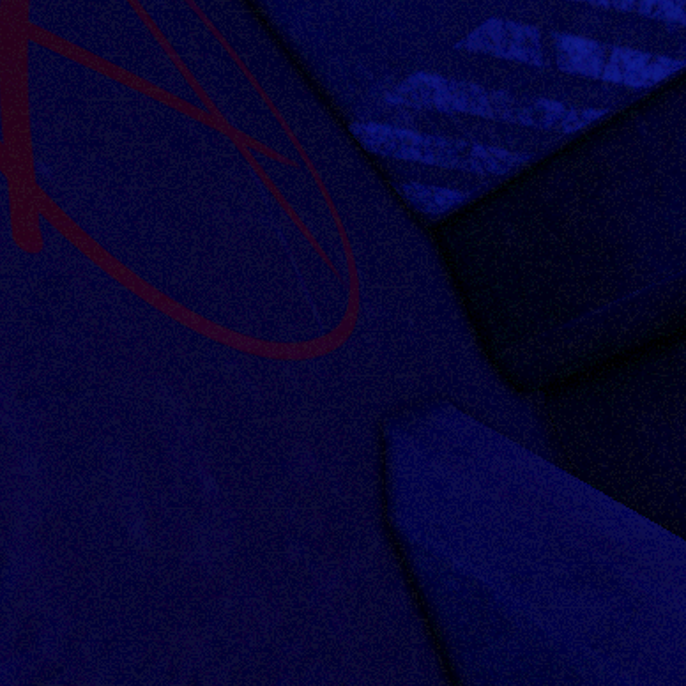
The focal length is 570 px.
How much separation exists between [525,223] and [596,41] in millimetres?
980

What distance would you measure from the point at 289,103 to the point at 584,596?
2450 mm

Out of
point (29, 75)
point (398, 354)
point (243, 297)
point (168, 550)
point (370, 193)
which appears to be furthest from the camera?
point (370, 193)

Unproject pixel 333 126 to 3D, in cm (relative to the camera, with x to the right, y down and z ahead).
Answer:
(-3, -113, 313)

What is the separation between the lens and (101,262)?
150 cm

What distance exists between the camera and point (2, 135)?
1446mm

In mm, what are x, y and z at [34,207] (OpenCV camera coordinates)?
(-702, -303, 1419)

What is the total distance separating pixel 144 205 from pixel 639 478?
335 centimetres

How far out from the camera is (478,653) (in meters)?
1.80

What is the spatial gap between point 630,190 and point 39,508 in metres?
3.21

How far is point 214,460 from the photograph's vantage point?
4.86 feet

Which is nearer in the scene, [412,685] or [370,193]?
[412,685]

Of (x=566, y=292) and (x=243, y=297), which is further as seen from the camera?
(x=566, y=292)

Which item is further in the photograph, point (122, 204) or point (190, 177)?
point (190, 177)

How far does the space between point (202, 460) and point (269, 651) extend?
50 cm

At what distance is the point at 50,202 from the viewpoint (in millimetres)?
1461

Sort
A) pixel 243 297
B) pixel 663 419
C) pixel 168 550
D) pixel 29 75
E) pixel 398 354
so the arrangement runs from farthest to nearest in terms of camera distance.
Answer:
pixel 663 419
pixel 398 354
pixel 243 297
pixel 29 75
pixel 168 550

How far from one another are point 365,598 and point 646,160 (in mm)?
2790

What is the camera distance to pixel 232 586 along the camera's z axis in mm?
1345

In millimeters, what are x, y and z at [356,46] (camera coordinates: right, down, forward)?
(87, -1475, 3014)

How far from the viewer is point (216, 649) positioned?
124 cm

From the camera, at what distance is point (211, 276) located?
180 cm

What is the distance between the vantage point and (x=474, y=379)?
3251mm
